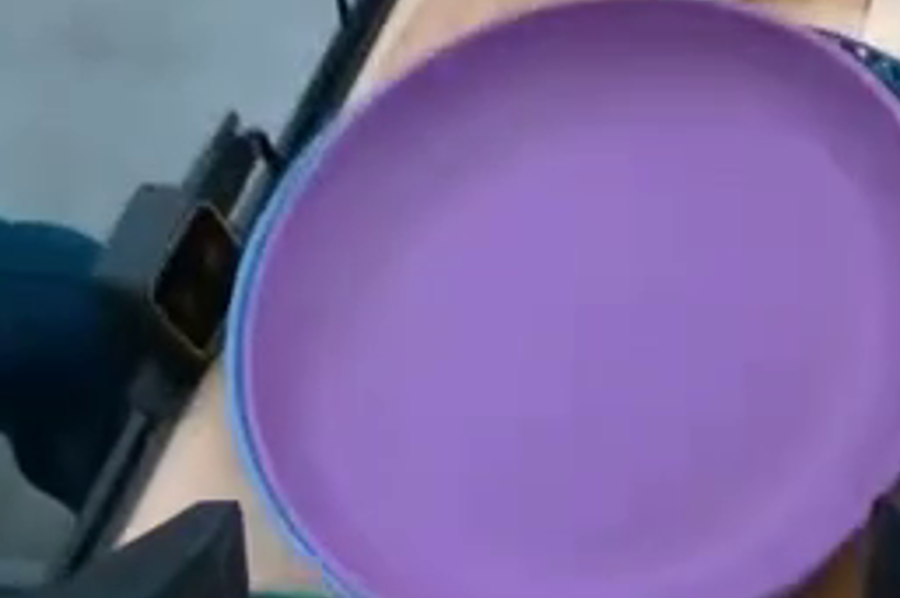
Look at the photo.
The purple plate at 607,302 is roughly 20.3 cm across.
